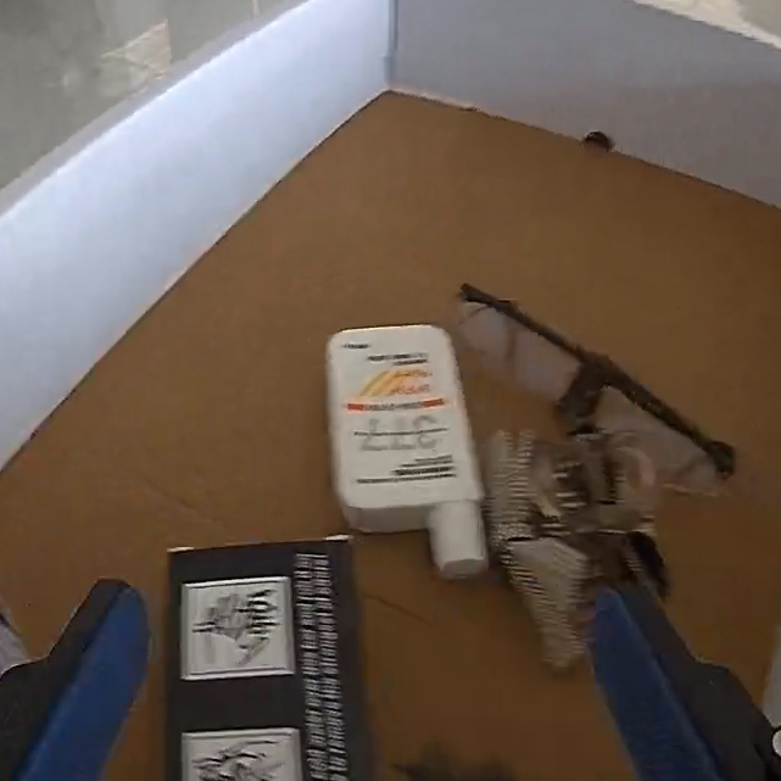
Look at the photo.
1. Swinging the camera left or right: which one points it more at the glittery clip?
right
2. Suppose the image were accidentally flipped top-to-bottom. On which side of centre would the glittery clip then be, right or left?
right
